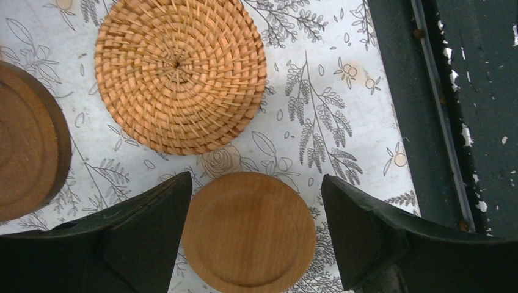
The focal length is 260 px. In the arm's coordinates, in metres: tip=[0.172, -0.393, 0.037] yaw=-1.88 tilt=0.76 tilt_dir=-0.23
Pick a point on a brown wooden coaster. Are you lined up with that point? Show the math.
Brown wooden coaster: pixel (35, 135)
Going straight down, the gripper lands at: (259, 175)
Error right in the image ≈ -0.145 m
Error up in the image ≈ 0.025 m
Image right, in the arm's axes = (cos(yaw), sin(yaw)) = (cos(-1.88), sin(-1.88)) = (-0.304, -0.953)
Image up, in the arm's axes = (-sin(yaw), cos(yaw)) = (0.953, -0.304)
Move = error right × image right + error up × image up = -0.145 × (-0.304, -0.953) + 0.025 × (0.953, -0.304) = (0.068, 0.131) m
New position = tip + move = (0.172, -0.393) + (0.068, 0.131) = (0.240, -0.262) m
Distance to move = √(0.068² + 0.131²) = 0.148 m
Lined up (within 0.02 m)? 0.148 ≥ 0.02, so no
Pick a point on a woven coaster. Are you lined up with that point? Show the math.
Woven coaster: pixel (180, 59)
Going straight down, the gripper lands at: (259, 175)
Error right in the image ≈ -0.048 m
Error up in the image ≈ 0.072 m
Image right, in the arm's axes = (cos(yaw), sin(yaw)) = (cos(-1.88), sin(-1.88)) = (-0.304, -0.953)
Image up, in the arm's axes = (-sin(yaw), cos(yaw)) = (0.953, -0.304)
Move = error right × image right + error up × image up = -0.048 × (-0.304, -0.953) + 0.072 × (0.953, -0.304) = (0.083, 0.024) m
New position = tip + move = (0.172, -0.393) + (0.083, 0.024) = (0.255, -0.369) m
Distance to move = √(0.083² + 0.024²) = 0.086 m
Lined up (within 0.02 m)? 0.086 ≥ 0.02, so no
